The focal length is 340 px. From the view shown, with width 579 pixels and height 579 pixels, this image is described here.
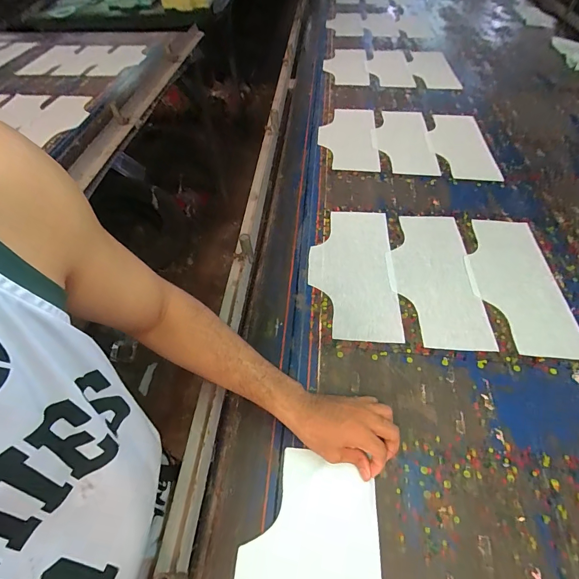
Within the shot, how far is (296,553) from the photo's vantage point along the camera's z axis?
0.410 m

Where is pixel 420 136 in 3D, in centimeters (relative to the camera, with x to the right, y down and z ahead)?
(36.8, -42.9, 94.6)

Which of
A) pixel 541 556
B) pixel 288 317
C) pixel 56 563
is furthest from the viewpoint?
pixel 288 317

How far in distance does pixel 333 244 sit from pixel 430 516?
0.486 metres

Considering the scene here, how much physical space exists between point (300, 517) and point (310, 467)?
0.060m

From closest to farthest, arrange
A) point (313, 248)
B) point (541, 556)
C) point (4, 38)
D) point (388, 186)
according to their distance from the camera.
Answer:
point (541, 556) < point (313, 248) < point (388, 186) < point (4, 38)

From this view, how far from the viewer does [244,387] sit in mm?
445

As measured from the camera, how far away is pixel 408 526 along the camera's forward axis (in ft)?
1.383

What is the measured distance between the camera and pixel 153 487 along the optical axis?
0.371 meters

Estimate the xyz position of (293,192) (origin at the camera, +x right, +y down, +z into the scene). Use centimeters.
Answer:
(0.9, -23.2, 81.0)

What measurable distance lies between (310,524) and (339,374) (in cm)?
20.3

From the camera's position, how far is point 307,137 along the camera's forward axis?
99.6cm

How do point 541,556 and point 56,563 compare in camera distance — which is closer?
point 56,563

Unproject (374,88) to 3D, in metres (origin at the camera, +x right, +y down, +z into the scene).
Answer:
(0.294, -0.695, 1.165)

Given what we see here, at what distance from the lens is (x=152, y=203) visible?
1.961m

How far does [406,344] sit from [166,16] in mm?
2560

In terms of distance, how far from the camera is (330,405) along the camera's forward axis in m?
0.446

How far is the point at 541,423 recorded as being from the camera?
497 mm

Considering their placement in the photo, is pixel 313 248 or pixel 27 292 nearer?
pixel 27 292

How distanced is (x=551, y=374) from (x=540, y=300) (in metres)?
0.150

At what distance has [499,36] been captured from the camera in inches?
66.27

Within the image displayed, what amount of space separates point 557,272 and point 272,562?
714 mm
